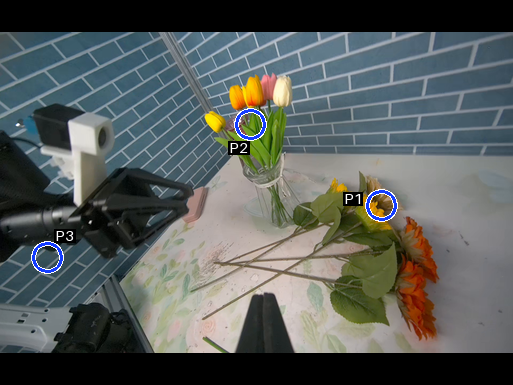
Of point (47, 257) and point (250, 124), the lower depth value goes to point (250, 124).
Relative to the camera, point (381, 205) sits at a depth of 38.8 centimetres.
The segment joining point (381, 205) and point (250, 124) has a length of 32.3 centimetres.
